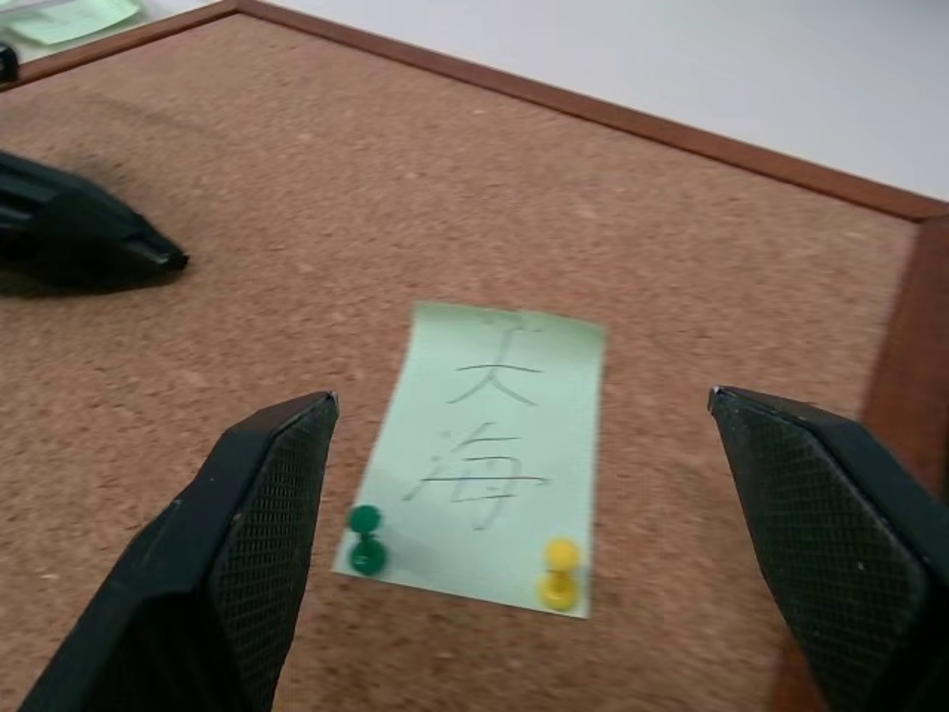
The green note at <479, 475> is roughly 4.9 centimeters across.
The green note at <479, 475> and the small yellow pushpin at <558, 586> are 2.9 centimeters apart.
